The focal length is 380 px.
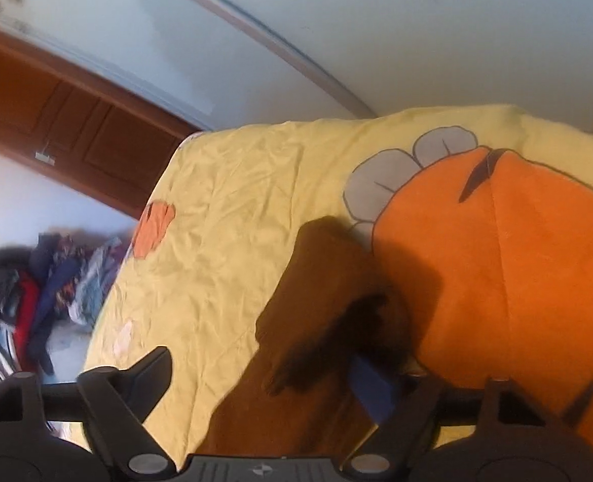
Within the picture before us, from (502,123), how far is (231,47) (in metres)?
0.642

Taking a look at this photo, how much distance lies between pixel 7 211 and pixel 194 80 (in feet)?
5.493

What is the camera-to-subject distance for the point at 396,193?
0.602 ft

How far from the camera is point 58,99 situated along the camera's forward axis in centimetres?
182.9

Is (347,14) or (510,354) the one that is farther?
(347,14)

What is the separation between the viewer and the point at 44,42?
88.0 cm

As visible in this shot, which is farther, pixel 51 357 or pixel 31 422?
pixel 51 357

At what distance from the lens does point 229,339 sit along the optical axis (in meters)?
0.242

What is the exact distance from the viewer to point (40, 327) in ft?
5.172

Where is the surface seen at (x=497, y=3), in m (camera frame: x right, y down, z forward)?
(0.231, -0.267, 0.318)

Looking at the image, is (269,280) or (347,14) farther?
(347,14)

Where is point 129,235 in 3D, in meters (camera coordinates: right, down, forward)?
(-1.002, -0.042, 2.124)

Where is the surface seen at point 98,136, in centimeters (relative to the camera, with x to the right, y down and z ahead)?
(-118.3, -65.3, 200.4)

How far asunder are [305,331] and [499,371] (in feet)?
0.257

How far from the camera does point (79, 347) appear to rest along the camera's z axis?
5.270 feet

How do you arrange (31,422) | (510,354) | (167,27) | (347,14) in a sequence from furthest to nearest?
1. (167,27)
2. (347,14)
3. (510,354)
4. (31,422)

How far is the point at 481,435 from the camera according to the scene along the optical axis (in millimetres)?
60

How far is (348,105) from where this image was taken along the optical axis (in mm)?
697

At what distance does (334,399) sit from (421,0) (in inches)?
17.38

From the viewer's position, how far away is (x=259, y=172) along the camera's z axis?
300 mm

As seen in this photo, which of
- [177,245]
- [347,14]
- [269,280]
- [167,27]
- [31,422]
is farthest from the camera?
[167,27]

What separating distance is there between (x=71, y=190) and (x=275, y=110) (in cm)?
166.7
